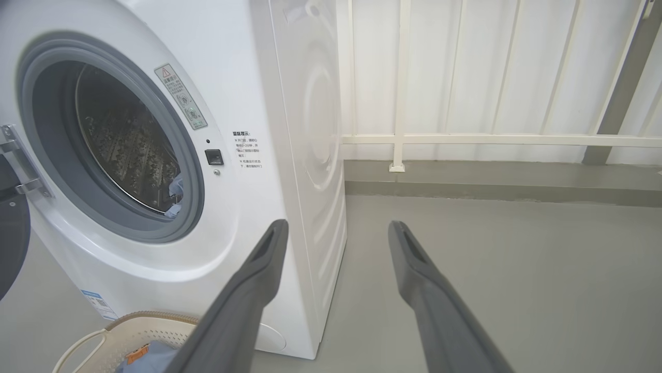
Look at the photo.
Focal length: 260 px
Input: Is the distance from the camera to the point at (601, 177) greater than the distance to the point at (162, 87)? (Y/N)
Output: Y
Input: Is the distance from the camera to the point at (255, 202) greater than the distance to the point at (343, 330)? (Y/N)
Output: N
Input: Is the distance from the camera to the point at (131, 277) greater than the distance to the point at (192, 140)? (Y/N)
Output: Y
Input: camera to the point at (456, 147) distance pls
Answer in cm. A rough figure will do.
Output: Its depth is about 125 cm.
Input: I'd like to know the distance between the point at (162, 87) and the point at (255, 202). Answer in cm. A rough figure will do.
Output: Best guess: 18 cm.
